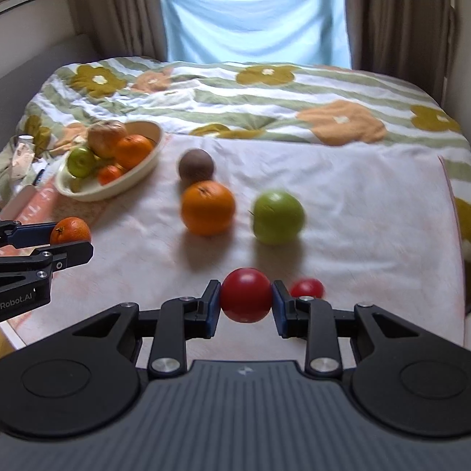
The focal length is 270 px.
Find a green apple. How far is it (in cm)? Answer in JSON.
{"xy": [277, 213], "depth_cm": 25.0}
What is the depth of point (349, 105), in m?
0.809
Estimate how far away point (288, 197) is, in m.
0.257
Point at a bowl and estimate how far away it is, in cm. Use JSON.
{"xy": [92, 192], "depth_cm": 31.8}
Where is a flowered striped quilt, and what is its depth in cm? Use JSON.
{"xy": [326, 105], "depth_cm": 83.3}
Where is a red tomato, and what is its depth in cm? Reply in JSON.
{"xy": [245, 293], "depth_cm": 12.9}
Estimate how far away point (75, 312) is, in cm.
24.3
